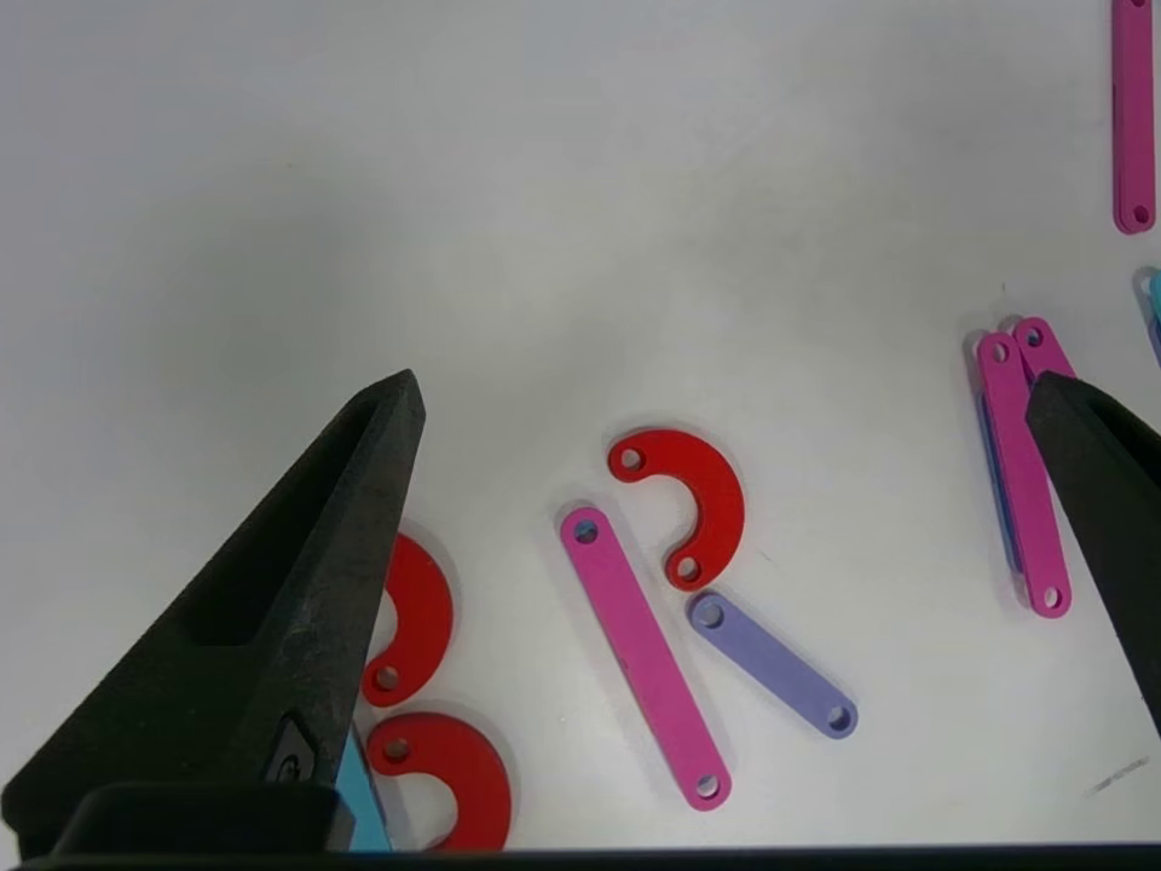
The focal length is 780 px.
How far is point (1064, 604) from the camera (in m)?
0.35
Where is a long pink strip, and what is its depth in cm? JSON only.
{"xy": [1024, 479], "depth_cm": 35.0}
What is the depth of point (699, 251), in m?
0.34
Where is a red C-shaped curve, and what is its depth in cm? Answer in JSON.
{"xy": [654, 451], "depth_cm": 32.3}
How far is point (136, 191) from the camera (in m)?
0.30
